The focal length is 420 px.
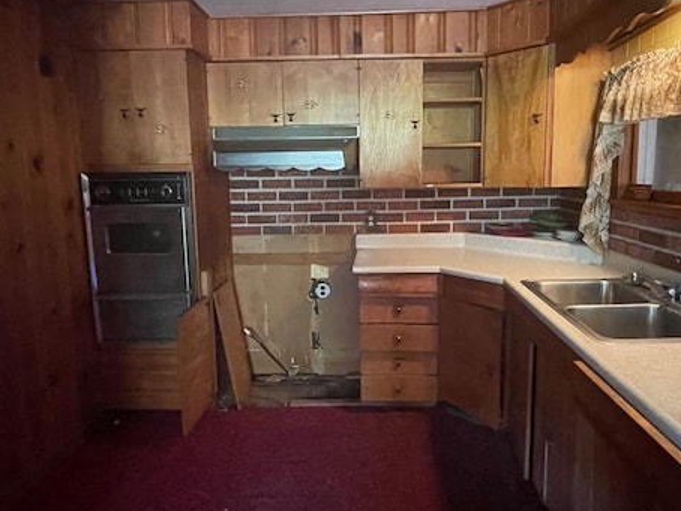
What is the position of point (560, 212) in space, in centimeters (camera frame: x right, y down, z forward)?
(144, -29, 265)

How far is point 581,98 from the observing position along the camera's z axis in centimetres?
209

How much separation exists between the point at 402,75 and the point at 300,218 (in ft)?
3.70

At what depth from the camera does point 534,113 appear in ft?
7.36

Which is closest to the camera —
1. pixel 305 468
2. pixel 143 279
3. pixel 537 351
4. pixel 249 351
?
pixel 537 351

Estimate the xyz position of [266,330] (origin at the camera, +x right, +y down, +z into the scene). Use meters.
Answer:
(-0.50, 0.51, 3.03)

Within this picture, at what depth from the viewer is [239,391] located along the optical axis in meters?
2.71

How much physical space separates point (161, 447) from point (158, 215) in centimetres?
122

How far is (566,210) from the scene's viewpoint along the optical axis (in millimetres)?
2594

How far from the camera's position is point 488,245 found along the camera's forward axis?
267 cm

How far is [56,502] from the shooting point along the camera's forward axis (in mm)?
1995

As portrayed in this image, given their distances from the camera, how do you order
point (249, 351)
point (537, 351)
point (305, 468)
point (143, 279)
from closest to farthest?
point (537, 351), point (305, 468), point (143, 279), point (249, 351)

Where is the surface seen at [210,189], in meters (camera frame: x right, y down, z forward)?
(-0.78, -0.41, 2.62)

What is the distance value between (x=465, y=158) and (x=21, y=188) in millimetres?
2388

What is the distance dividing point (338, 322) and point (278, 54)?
1.77 meters

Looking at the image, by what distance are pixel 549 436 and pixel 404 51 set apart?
2.07m

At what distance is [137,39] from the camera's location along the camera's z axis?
227 cm

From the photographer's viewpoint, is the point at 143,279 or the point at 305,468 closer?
the point at 305,468

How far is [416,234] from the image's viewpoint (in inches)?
111

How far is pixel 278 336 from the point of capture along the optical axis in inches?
119

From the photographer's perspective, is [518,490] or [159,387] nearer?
[518,490]

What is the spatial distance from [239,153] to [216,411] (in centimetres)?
152

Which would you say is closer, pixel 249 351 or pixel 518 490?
pixel 518 490
